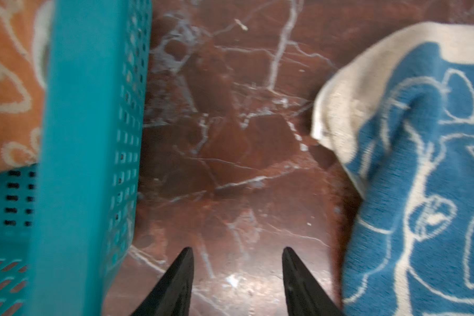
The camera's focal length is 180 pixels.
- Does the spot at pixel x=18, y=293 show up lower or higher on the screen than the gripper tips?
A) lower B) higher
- A
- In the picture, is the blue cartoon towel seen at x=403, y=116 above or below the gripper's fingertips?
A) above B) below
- A
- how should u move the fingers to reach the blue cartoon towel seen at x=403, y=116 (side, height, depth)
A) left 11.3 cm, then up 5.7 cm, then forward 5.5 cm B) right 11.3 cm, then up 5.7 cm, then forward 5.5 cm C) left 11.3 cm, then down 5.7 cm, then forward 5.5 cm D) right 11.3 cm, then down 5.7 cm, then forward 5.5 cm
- B
